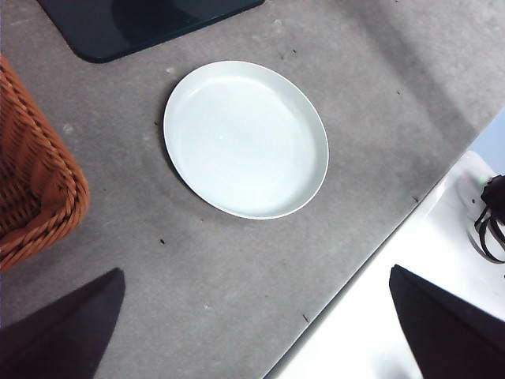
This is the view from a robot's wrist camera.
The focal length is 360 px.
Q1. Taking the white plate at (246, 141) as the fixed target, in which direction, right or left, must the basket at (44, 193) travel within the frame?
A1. right

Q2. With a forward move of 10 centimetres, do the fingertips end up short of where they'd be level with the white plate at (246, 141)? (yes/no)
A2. yes

